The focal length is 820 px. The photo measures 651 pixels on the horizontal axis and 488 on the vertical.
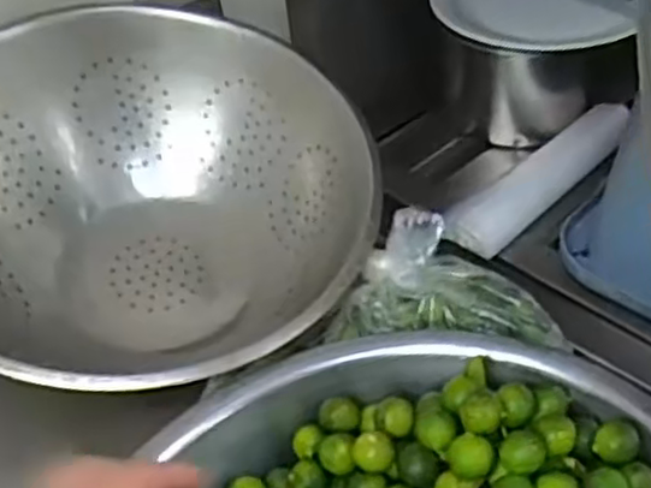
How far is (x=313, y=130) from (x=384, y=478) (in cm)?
29.8

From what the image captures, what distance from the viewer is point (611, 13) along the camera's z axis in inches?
31.19

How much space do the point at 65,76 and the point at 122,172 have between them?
8.3cm

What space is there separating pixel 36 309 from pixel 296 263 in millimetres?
194

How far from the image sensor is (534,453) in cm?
42.5

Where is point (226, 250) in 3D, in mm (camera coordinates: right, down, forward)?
(-78, 7, 700)

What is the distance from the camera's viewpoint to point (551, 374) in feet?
1.586

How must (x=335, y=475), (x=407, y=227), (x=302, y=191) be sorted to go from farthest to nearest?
(x=302, y=191), (x=407, y=227), (x=335, y=475)

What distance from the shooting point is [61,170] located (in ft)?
2.307

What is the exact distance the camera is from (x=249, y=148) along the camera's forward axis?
715mm

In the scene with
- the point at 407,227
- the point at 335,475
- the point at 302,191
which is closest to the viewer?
the point at 335,475

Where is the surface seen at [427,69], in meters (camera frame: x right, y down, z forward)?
(0.110, -0.180, 0.875)

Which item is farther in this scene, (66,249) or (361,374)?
(66,249)

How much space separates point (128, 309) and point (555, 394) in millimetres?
352

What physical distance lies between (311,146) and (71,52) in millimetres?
196

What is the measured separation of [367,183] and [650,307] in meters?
0.243

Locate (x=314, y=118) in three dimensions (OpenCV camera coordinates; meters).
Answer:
(-0.005, -0.096, 0.660)

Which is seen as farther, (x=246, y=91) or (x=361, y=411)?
(x=246, y=91)

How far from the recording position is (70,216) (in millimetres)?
697

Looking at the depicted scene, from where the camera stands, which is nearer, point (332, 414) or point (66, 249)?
point (332, 414)

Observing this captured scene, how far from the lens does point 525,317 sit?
0.554 metres

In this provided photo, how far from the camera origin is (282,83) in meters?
0.676

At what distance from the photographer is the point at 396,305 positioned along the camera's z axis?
57.3cm
